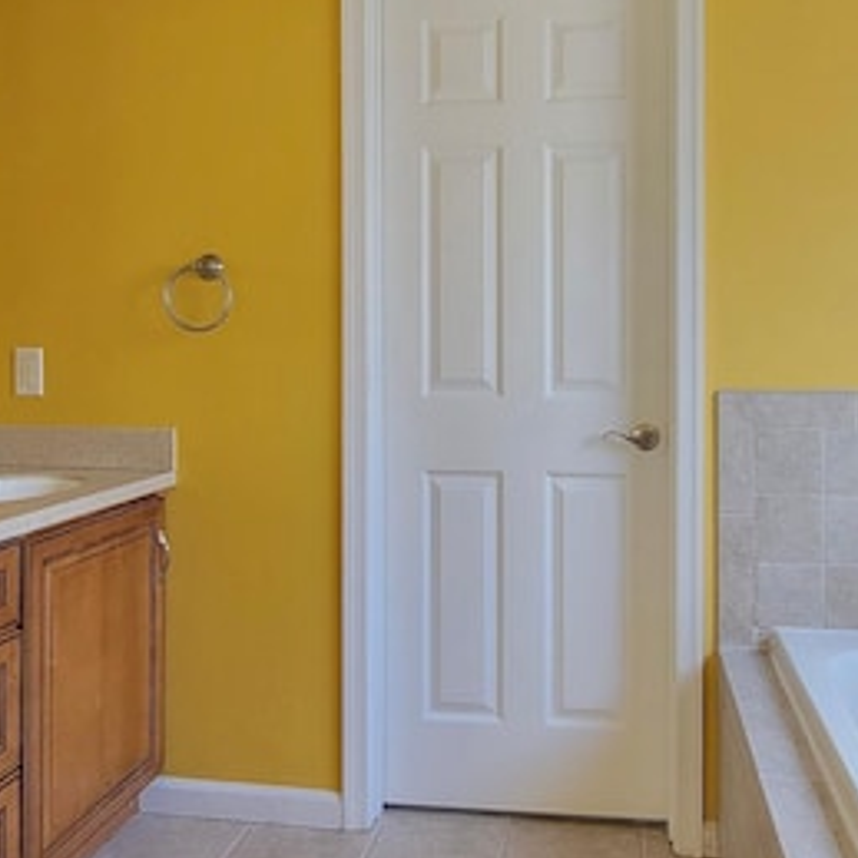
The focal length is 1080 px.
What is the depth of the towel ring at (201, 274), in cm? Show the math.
Edge pixels: (205, 253), (205, 334)
True span ≈ 19.6 cm
Span in pixels = 334 − 253 = 81 px
Depth = focal length × true span ÷ span in pixels = 1080 × 19.6 ÷ 81 = 261.3 cm
